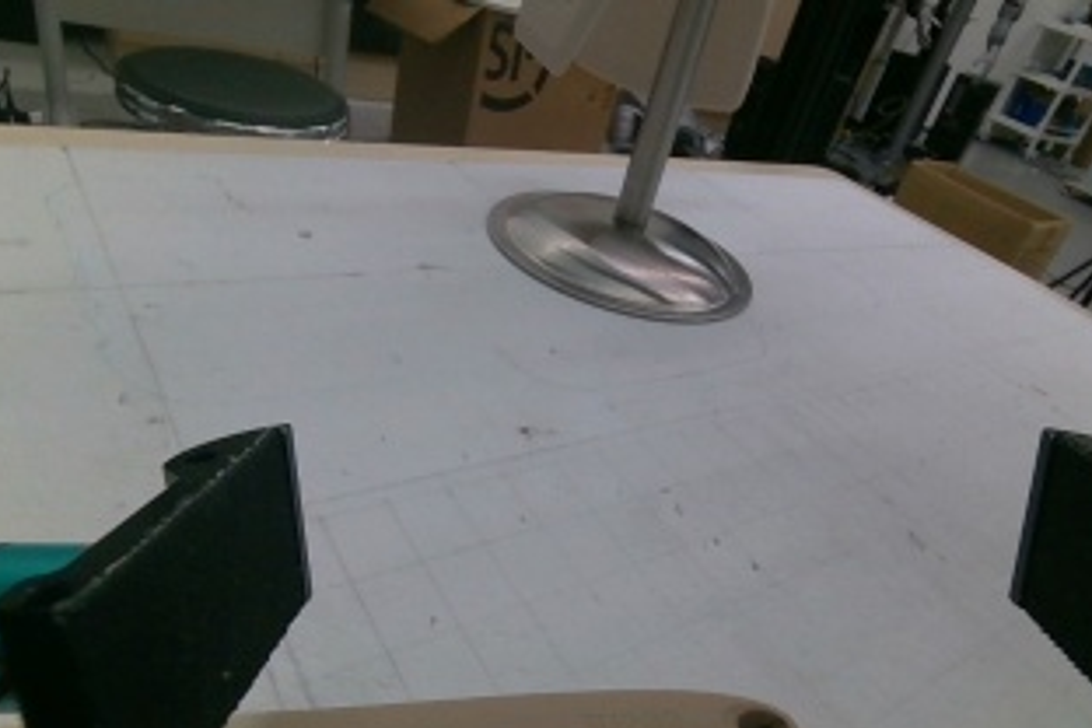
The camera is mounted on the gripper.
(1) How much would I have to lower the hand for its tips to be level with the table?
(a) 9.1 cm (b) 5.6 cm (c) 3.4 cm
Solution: (a)
